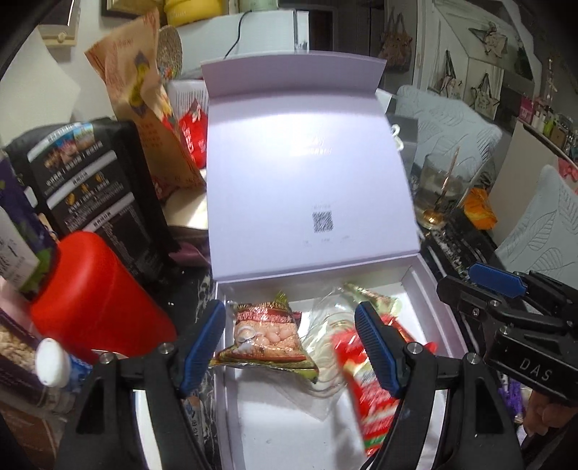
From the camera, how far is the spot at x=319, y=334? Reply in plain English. From where the picture was taken, the spot at x=319, y=334 is about 7.2 inches away.
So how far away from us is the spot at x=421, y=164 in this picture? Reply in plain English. The spot at x=421, y=164 lies at roughly 22.3 inches from the camera.
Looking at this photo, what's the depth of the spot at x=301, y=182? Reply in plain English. The depth of the spot at x=301, y=182 is 8.4 inches.
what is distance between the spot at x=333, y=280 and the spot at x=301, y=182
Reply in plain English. A straight line from the spot at x=333, y=280 to the spot at x=301, y=182 would be 4.1 inches long.
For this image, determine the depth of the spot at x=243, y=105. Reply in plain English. The spot at x=243, y=105 appears at a camera distance of 8.7 inches.
